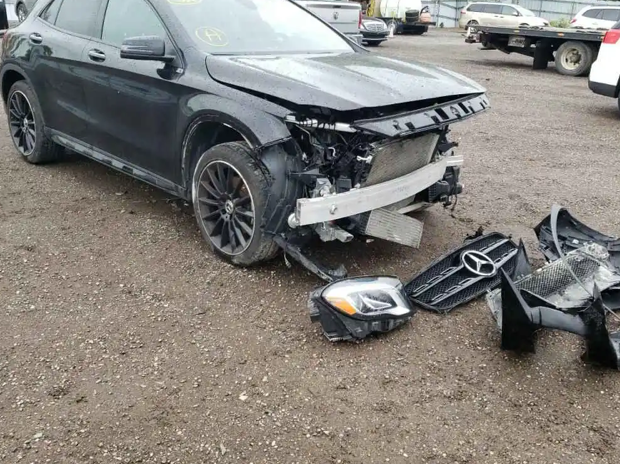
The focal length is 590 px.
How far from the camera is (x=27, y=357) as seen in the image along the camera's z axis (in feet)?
9.62

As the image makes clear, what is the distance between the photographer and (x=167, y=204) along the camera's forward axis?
4.92 metres

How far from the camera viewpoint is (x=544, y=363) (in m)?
3.01

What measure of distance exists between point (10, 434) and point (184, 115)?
2150mm

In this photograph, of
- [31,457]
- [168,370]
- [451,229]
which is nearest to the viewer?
[31,457]

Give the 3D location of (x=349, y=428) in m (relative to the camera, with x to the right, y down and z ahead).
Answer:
(0.17, 0.84, 2.55)

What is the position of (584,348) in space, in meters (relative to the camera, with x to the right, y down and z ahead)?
(1.44, 0.61, 3.12)

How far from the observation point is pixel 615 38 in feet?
28.5

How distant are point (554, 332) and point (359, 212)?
126cm

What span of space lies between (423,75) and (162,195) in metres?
2.54

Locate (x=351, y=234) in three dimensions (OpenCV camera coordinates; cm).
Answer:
(24, 2, 350)

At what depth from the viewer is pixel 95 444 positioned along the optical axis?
2415 mm

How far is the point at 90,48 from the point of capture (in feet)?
14.9

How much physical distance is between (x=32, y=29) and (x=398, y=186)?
3821mm

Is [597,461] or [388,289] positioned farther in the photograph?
[388,289]

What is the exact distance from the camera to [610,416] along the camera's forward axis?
8.71ft

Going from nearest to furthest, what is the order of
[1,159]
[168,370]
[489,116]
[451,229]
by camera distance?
[168,370], [451,229], [1,159], [489,116]

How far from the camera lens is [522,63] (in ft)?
53.6

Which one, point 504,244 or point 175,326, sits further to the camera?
point 504,244

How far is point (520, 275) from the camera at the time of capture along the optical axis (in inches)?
140

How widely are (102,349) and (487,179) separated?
4.24 meters

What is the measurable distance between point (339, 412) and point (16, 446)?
1342mm

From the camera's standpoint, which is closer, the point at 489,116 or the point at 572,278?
the point at 572,278
